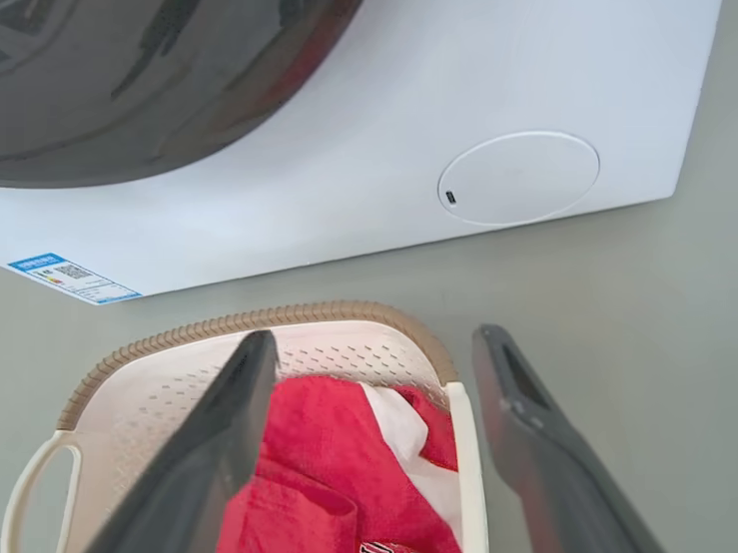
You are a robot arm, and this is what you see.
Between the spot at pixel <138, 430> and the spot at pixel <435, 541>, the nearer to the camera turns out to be the spot at pixel <435, 541>.
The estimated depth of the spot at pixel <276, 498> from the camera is 33 centimeters.
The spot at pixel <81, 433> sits 34 centimeters from the camera.
